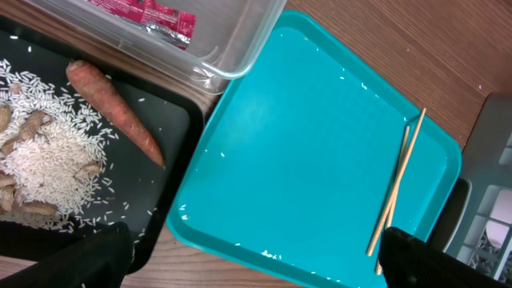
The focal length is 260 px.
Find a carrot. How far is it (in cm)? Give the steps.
Position in the image: (90, 82)
Edges: (110, 121), (127, 104)
Apparent span = √((127 - 110)² + (121 - 104)²) = 24 px
Actual span ≈ 2.3 cm
Distance = focal length × actual span / apparent span = 260 × 2.3 / 24 = 24.9 cm
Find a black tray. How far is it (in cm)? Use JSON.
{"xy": [146, 184], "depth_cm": 28.4}
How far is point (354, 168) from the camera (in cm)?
37.6
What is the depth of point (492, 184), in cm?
40.0
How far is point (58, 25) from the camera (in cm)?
24.0
